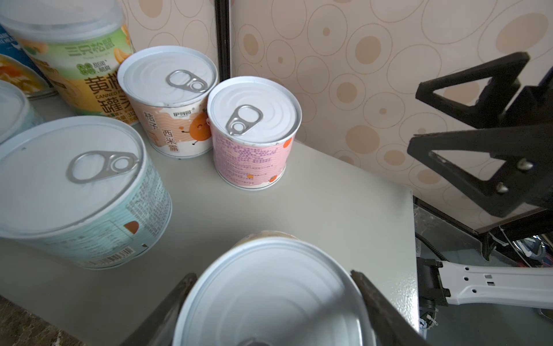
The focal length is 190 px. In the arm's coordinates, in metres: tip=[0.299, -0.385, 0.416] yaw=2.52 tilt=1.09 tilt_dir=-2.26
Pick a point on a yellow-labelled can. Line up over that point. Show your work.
Yellow-labelled can: at (269, 299)
Spot straight below the gripper: (272, 285)
Gap right in the picture: about -0.003 m
Gap up in the picture: about -0.007 m
Picture right, in the arm's axes = (cos(yaw), sin(yaw)) = (cos(2.52), sin(2.52)) = (-0.813, 0.582)
Picture up, in the arm's axes = (-sin(yaw), cos(yaw)) = (-0.582, -0.813)
Move = gap right * picture right + gap up * picture up = -0.003 * (-0.813, 0.582) + (-0.007) * (-0.582, -0.813) = (0.007, 0.004) m
New position = tip + move = (0.299, -0.385) + (0.007, 0.004) = (0.306, -0.381) m
Distance to move = sqrt(0.007^2 + 0.004^2) = 0.008 m
Lined up already (within 0.02 m)? 0.008 < 0.02, so yes
